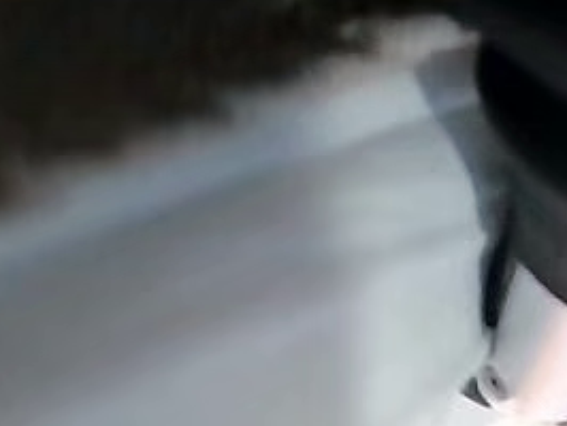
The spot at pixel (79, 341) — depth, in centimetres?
9.5

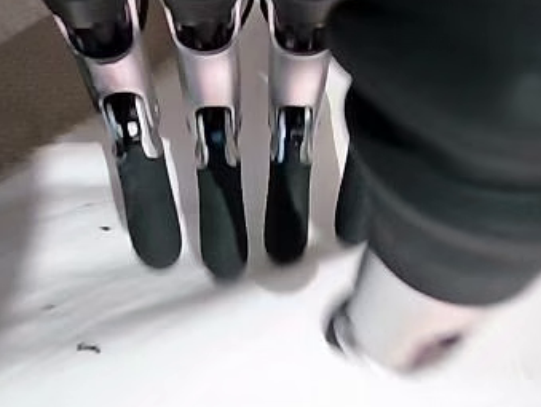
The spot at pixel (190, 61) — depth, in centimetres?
14.6

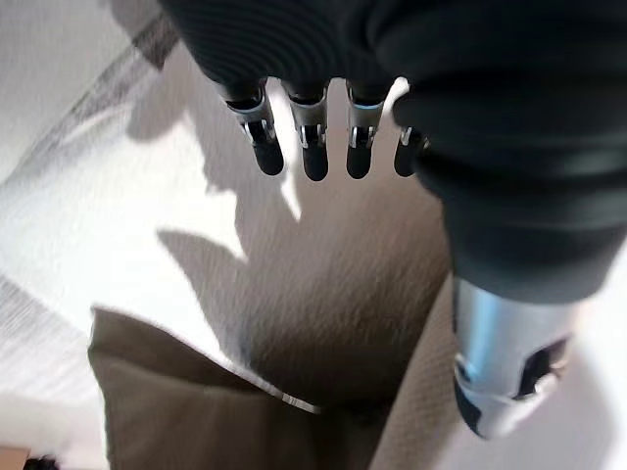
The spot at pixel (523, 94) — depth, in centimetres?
5.2

